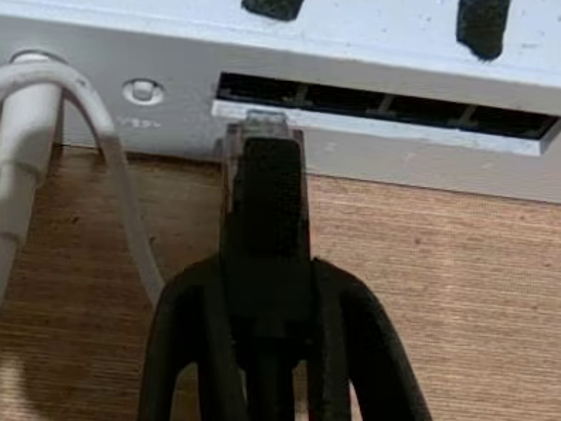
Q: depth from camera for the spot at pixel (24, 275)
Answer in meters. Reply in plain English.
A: The range from the camera to the spot at pixel (24, 275) is 0.146 meters.
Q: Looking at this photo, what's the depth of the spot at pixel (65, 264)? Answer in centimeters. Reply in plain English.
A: The spot at pixel (65, 264) lies at roughly 14.9 centimeters from the camera.
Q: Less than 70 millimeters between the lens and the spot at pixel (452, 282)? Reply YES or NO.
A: NO.
